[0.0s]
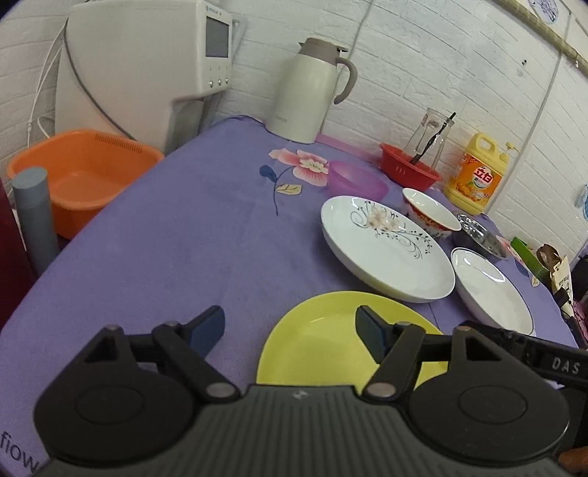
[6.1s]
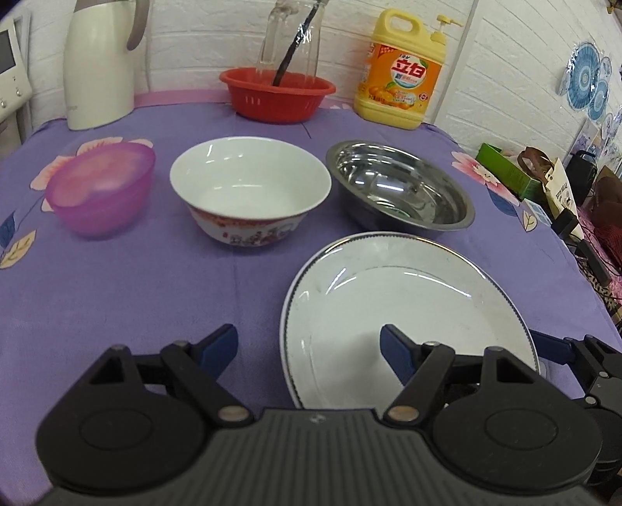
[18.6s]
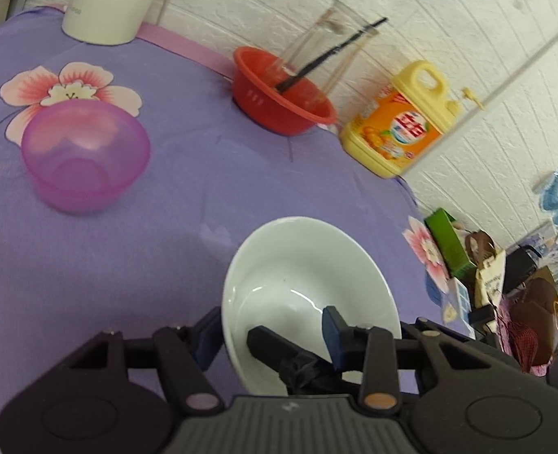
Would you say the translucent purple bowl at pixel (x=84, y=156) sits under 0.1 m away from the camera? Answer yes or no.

No

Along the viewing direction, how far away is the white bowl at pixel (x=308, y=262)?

Roughly 0.179 m.

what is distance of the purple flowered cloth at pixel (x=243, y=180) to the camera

Somewhere near 0.322 m.

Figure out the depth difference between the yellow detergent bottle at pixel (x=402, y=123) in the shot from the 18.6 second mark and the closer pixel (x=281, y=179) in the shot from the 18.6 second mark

My estimate is 0.124 m.

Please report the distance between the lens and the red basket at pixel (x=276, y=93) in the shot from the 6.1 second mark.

0.343 m.

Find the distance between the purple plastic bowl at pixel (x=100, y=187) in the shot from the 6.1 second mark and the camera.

Somewhere near 0.208 m.

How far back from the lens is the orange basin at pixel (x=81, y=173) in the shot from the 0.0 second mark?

It's about 0.493 m away.

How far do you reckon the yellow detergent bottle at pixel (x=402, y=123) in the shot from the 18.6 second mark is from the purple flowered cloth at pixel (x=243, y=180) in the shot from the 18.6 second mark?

About 0.336 m apart.

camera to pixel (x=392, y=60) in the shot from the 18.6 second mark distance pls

Roughly 0.498 m.

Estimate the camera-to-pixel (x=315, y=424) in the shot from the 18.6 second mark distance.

0.051 m from the camera.

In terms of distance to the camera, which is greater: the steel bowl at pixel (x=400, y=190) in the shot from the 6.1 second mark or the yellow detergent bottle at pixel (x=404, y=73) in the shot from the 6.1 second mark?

My answer is the yellow detergent bottle.

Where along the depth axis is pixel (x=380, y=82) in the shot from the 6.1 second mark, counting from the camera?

Close to 0.447 m.

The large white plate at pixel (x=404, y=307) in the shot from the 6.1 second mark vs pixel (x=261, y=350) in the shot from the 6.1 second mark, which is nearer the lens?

Looks like pixel (x=261, y=350) in the shot from the 6.1 second mark.

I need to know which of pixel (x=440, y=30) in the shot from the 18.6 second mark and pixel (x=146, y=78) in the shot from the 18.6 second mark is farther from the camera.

Pixel (x=440, y=30) in the shot from the 18.6 second mark, it's more distant.

